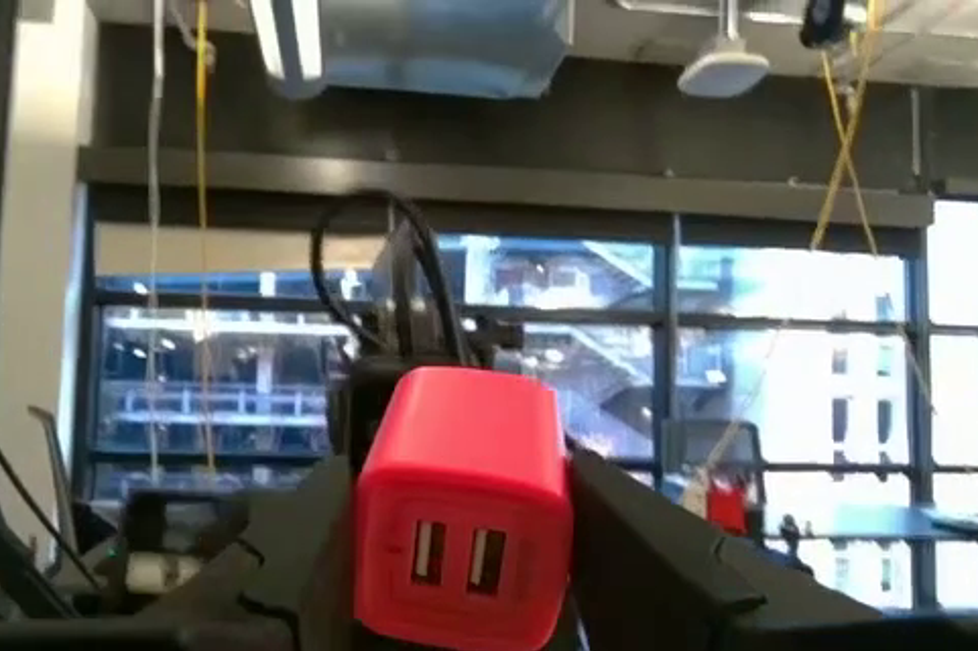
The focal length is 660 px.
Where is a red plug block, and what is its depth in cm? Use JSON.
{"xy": [464, 519], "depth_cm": 8.6}
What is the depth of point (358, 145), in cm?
340.9
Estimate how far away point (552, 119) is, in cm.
346.8
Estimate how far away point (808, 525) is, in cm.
225.8
